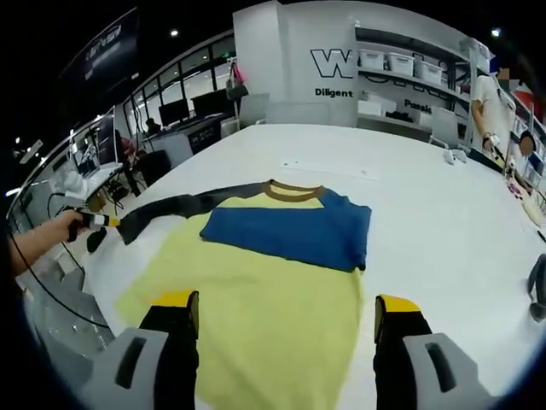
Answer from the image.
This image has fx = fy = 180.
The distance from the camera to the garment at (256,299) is 217mm.
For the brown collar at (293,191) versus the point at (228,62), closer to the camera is the brown collar at (293,191).
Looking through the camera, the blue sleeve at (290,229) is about 307mm away.
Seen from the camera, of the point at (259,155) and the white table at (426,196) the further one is the point at (259,155).
